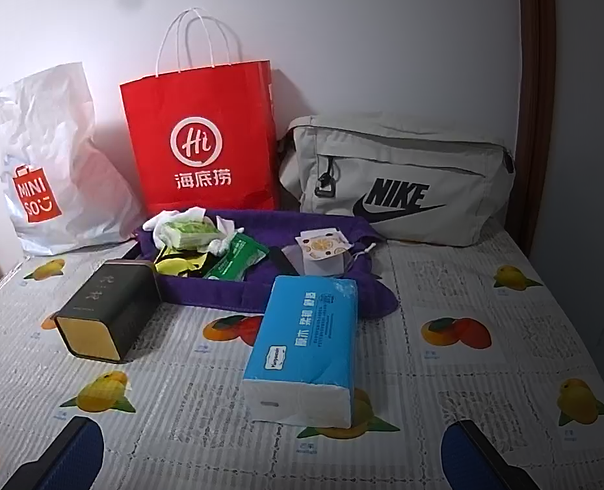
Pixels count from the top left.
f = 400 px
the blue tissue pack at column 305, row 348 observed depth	32.9 cm.
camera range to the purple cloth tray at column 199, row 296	48.0 cm.
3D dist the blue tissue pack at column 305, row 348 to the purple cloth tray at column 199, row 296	20.0 cm.
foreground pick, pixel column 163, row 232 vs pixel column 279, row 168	Pixel column 163, row 232.
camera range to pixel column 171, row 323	45.7 cm.
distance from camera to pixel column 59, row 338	43.6 cm.
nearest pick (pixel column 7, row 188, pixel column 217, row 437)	Pixel column 217, row 437.
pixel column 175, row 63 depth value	66.5 cm.
